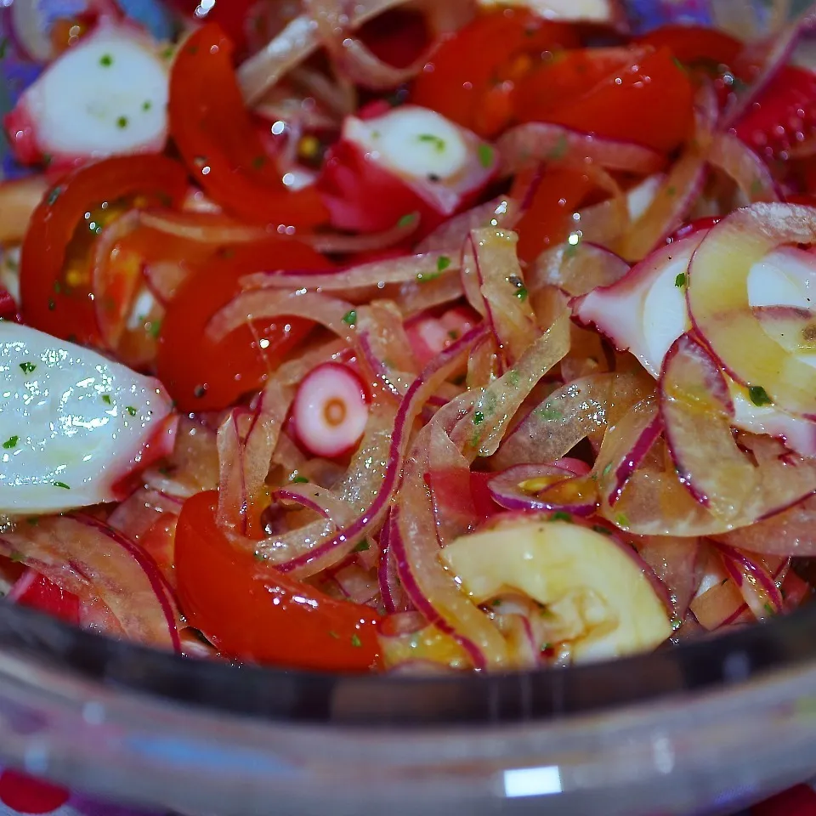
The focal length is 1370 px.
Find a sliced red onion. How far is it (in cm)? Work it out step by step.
Location: (370, 472)
Edge pixels: (295, 574), (480, 327)
Span in the image = sqrt((480 - 295)^2 + (574 - 327)^2) = 309 px
Physical span ≈ 4.6 cm
Depth = focal length * physical span / span in the image = 1370 * 4.6 / 309 = 20.4 cm
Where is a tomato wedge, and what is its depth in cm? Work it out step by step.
Location: (263, 603)
Edge pixels: (175, 546), (367, 669)
Span in the image = sqrt((367 - 175)^2 + (669 - 546)^2) = 228 px
Physical span ≈ 3.2 cm
Depth = focal length * physical span / span in the image = 1370 * 3.2 / 228 = 19.2 cm
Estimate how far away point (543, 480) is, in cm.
19.5
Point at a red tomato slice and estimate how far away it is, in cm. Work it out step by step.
Location: (228, 138)
Edge pixels: (178, 50), (277, 223)
Span in the image = sqrt((277 - 178)^2 + (223 - 50)^2) = 199 px
Physical span ≈ 3.7 cm
Depth = focal length * physical span / span in the image = 1370 * 3.7 / 199 = 25.5 cm
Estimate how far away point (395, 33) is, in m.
0.275
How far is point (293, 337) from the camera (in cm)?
22.9
